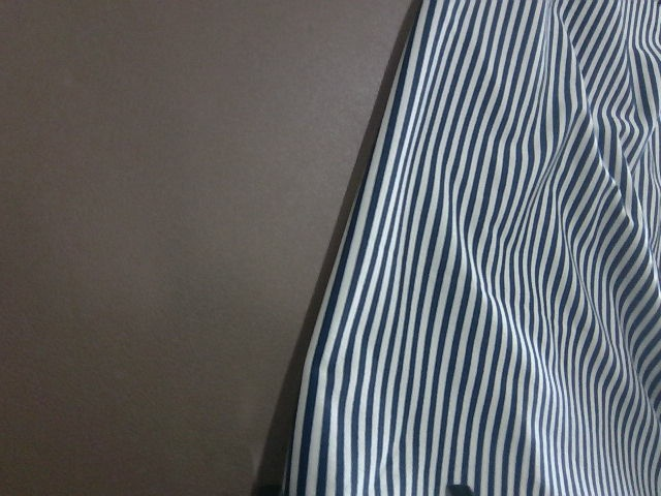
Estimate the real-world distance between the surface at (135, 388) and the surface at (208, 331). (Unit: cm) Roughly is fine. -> About 3 centimetres.
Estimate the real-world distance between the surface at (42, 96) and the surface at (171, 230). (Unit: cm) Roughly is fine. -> About 5 centimetres.
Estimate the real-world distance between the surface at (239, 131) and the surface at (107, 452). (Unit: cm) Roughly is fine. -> About 11 centimetres.
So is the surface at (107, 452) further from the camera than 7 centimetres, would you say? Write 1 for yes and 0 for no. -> 1
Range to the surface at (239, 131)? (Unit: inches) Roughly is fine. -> About 7 inches.
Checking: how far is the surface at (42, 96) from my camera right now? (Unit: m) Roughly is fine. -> About 0.14 metres.
